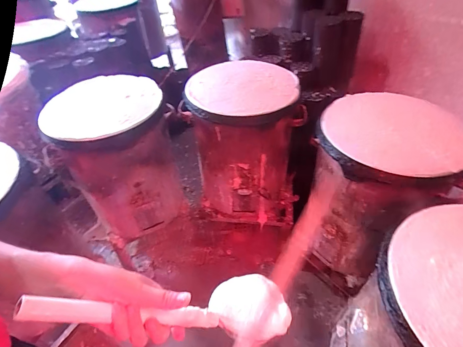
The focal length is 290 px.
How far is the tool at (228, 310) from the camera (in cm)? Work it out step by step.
Edge pixels: (13, 319), (281, 293)
Real span across the view ≈ 33.1 cm
Span in the image = √((281 - 13)² + (319 - 293)²) = 269 px
Distance from the camera = focal length · real span / span in the image = 290 · 33.1 / 269 = 35.7 cm
